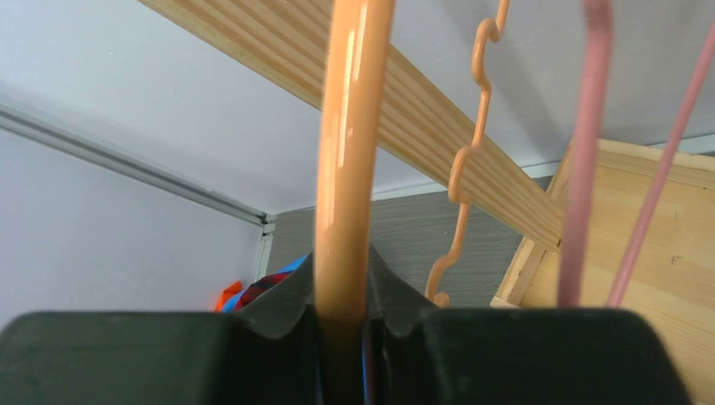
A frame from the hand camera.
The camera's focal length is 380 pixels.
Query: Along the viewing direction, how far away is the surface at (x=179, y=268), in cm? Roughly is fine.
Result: Around 79 centimetres.
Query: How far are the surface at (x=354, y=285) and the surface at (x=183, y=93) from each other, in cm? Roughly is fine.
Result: Around 50 centimetres.
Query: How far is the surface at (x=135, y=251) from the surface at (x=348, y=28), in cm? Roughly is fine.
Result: Around 79 centimetres.
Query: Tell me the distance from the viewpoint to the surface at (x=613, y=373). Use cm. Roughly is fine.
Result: Around 3 centimetres.
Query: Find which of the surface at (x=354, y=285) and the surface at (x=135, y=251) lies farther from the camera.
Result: The surface at (x=135, y=251).
